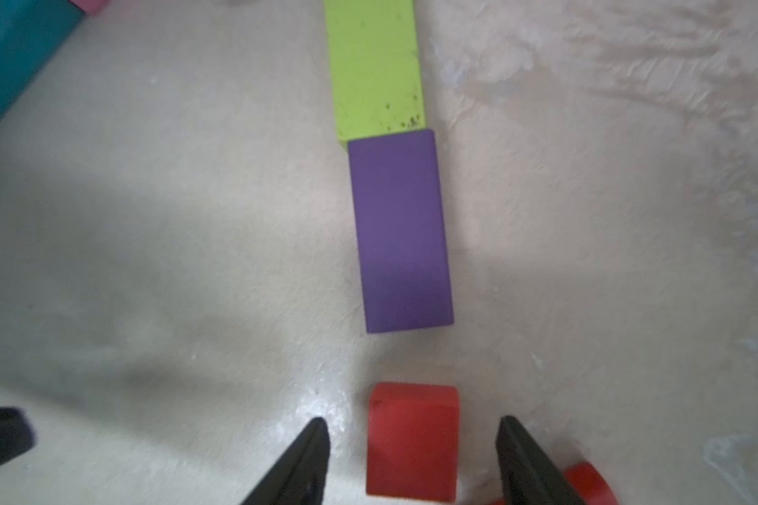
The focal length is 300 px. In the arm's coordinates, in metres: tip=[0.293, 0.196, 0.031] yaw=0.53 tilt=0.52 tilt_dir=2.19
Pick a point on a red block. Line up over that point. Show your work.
Red block: pixel (412, 443)
Going straight down, the gripper lands at: (415, 434)
Error right in the image ~ -0.002 m
Error up in the image ~ -0.003 m
Image right, in the arm's axes = (cos(yaw), sin(yaw)) = (cos(0.53), sin(0.53)) = (0.863, 0.506)
Image up, in the arm's axes = (-sin(yaw), cos(yaw)) = (-0.506, 0.863)
Move = error right * image right + error up * image up = -0.002 * (0.863, 0.506) + (-0.003) * (-0.506, 0.863) = (0.000, -0.004) m
New position = tip + move = (0.293, 0.196) + (0.000, -0.004) = (0.293, 0.192) m
Length of the move = sqrt(0.000**2 + (-0.004)**2) = 0.004 m
Lined up before moving (within 0.02 m)? 0.004 < 0.02, so yes
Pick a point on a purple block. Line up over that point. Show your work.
Purple block: pixel (399, 229)
Going straight down, the gripper lands at: (415, 434)
Error right in the image ~ -0.005 m
Error up in the image ~ 0.062 m
Image right, in the arm's axes = (cos(yaw), sin(yaw)) = (cos(0.53), sin(0.53)) = (0.863, 0.506)
Image up, in the arm's axes = (-sin(yaw), cos(yaw)) = (-0.506, 0.863)
Move = error right * image right + error up * image up = -0.005 * (0.863, 0.506) + 0.062 * (-0.506, 0.863) = (-0.036, 0.051) m
New position = tip + move = (0.293, 0.196) + (-0.036, 0.051) = (0.257, 0.247) m
Length of the move = sqrt((-0.036)**2 + 0.051**2) = 0.062 m
Lined up before moving (within 0.02 m)? 0.062 >= 0.02, so no
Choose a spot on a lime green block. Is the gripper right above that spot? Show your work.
Lime green block: pixel (374, 69)
Going straight down, the gripper lands at: (415, 434)
Error right in the image ~ -0.014 m
Error up in the image ~ 0.111 m
Image right, in the arm's axes = (cos(yaw), sin(yaw)) = (cos(0.53), sin(0.53)) = (0.863, 0.506)
Image up, in the arm's axes = (-sin(yaw), cos(yaw)) = (-0.506, 0.863)
Move = error right * image right + error up * image up = -0.014 * (0.863, 0.506) + 0.111 * (-0.506, 0.863) = (-0.068, 0.089) m
New position = tip + move = (0.293, 0.196) + (-0.068, 0.089) = (0.225, 0.285) m
Length of the move = sqrt((-0.068)**2 + 0.089**2) = 0.112 m
Lined up (within 0.02 m)? 0.112 >= 0.02, so no
